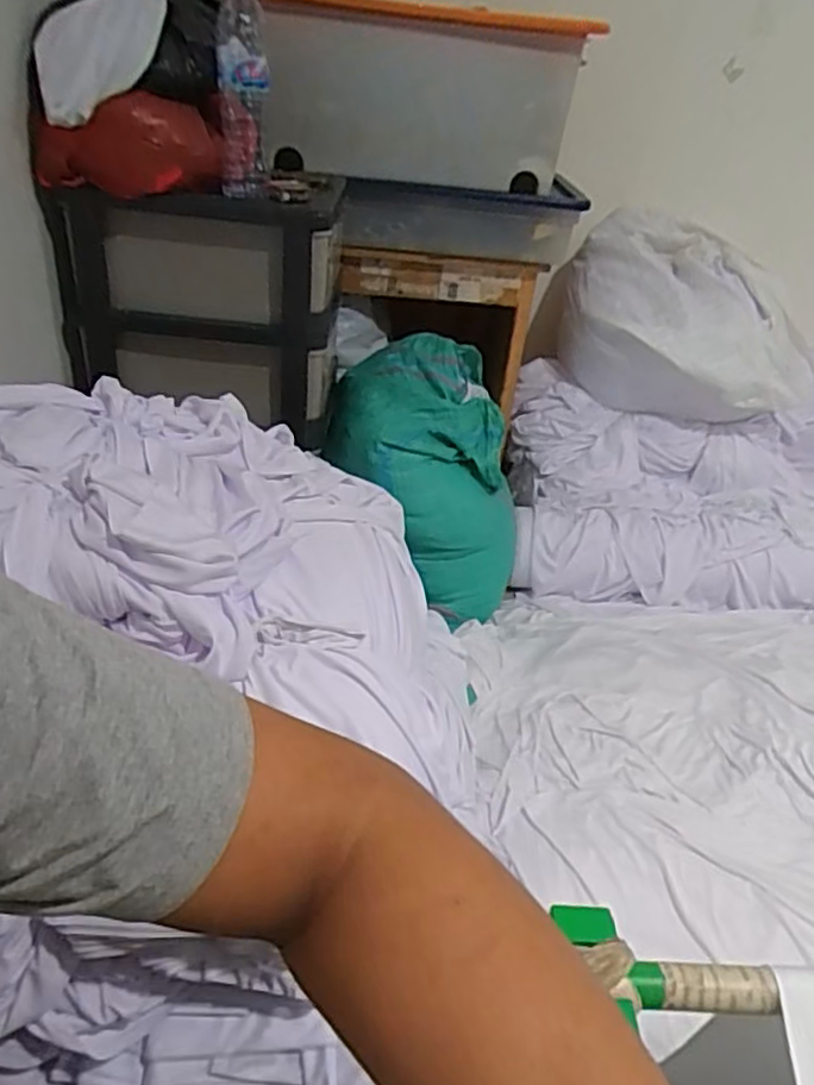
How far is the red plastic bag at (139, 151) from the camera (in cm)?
129.3
